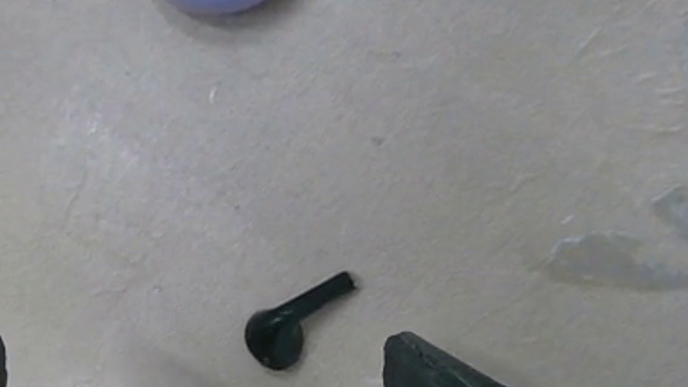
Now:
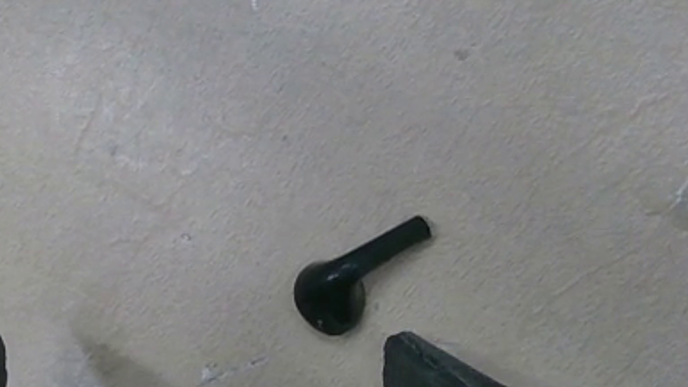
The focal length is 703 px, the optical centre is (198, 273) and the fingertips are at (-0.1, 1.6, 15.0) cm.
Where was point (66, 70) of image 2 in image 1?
[58, 150]
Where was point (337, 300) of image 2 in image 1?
[280, 341]
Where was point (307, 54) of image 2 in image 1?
[255, 139]
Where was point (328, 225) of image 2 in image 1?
[273, 279]
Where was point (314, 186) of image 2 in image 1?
[261, 246]
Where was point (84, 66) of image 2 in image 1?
[73, 147]
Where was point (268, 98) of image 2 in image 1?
[223, 175]
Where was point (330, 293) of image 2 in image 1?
[274, 335]
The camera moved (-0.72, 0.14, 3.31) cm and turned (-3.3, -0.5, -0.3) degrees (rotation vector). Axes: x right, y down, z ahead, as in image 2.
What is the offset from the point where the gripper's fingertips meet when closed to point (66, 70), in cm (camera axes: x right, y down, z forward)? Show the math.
In image 1: (58, 150)
Lens distortion: small
Corrected for the turn = (58, 150) rotated by (3.3, 0.5, 0.3) degrees = (64, 107)
Parallax in y = 107 - 70 = 37 px
Pixels from centre = 107 - 273 = -166 px
Depth = (focal length · move down - pixels from centre · move ahead) / parallax = (703 · 0.14 - (-166) · 3.31) / 37 = (98.42 - (-549.46)) / 37 = 647.88 / 37 = 17.5 cm
Right of the camera = (x - centre x) · depth / focal length = (66 - 198) · 17.5 / 703 = -3.3 cm
Down from the camera = (y - centre y) · depth / focal length = (70 - 273) · 17.5 / 703 = -5.1 cm
Offset = (right, down, depth) - fingertips = (-3.3, -5.1, 17.5) - (-0.1, 1.6, 15.0) = (-3.2, -6.7, 2.5) cm
Is that point where the fingertips would close? no
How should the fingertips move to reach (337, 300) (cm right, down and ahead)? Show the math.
In image 1: (280, 341)
Lens distortion: small
Corrected for the turn = (280, 341) rotated by (3.3, 0.5, 0.3) degrees = (286, 301)
Parallax in x = 286 - 337 = -51 px
Pixels from centre = 286 - 198 = 88 px
Depth = (focal length · move right - pixels from centre · move ahead) / parallax = (703 · (-0.72) - 88 · 3.31) / (-51) = (-506.16 - 291.28) / (-51) = -797.44 / (-51) = 15.6 cm
Right of the camera = (x - centre x) · depth / focal length = (337 - 198) · 15.6 / 703 = 3.1 cm
Down from the camera = (y - centre y) · depth / focal length = (300 - 273) · 15.6 / 703 = 0.6 cm
Offset = (right, down, depth) - fingertips = (3.1, 0.6, 15.6) - (-0.1, 1.6, 15.0) = (3.2, -1.0, 0.6) cm
Is that point where the fingertips would close? maybe
